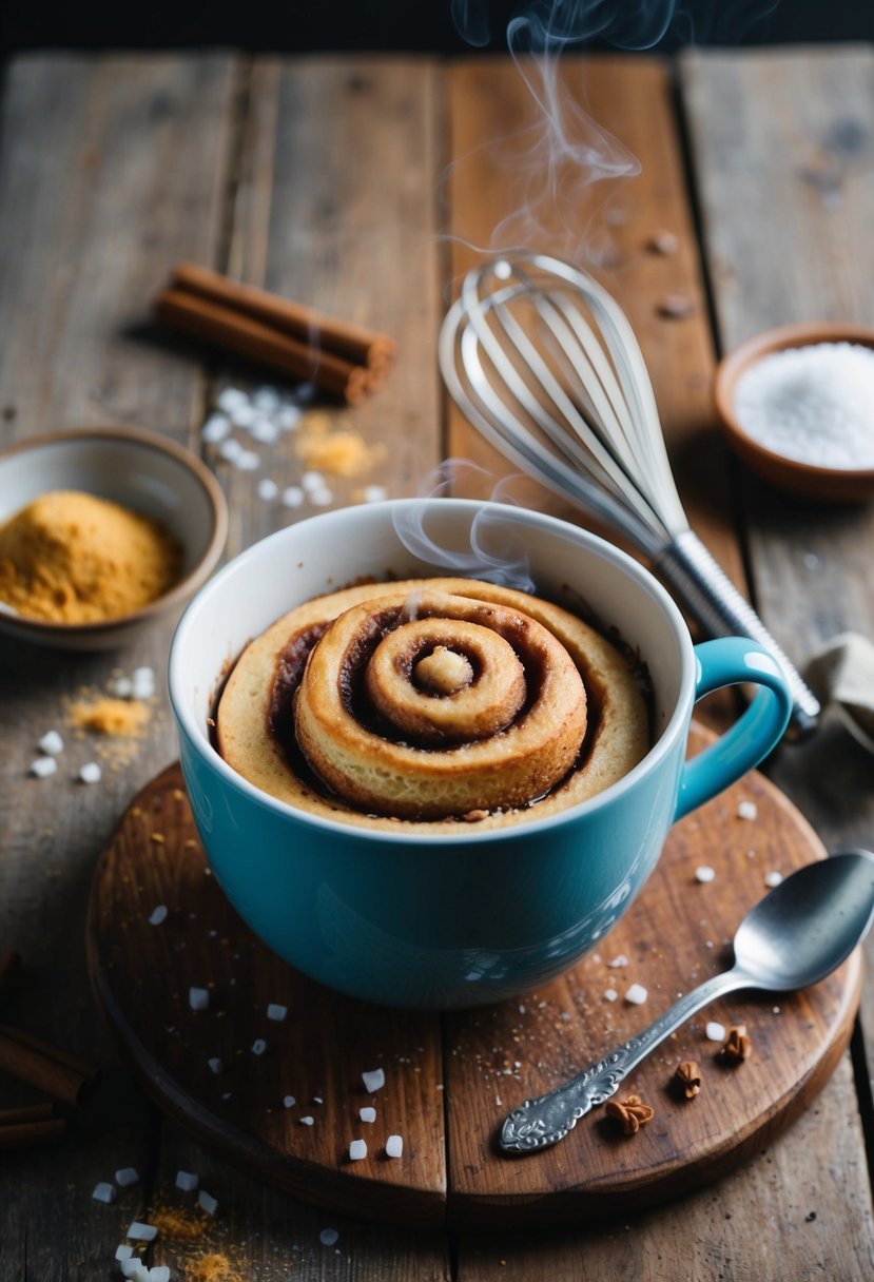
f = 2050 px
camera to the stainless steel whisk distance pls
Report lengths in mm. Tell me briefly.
About 691 mm from the camera.

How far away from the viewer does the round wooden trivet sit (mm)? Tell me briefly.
Approximately 485 mm.

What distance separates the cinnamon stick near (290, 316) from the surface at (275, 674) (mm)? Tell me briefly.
Looks like 257 mm.

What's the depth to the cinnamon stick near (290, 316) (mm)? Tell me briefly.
Roughly 714 mm.

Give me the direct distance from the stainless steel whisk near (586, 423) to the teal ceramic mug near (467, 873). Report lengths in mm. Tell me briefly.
~289 mm

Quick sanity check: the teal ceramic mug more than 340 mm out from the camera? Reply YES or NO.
YES.

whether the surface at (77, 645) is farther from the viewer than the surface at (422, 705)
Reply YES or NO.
YES.

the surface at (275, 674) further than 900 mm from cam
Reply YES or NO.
NO.

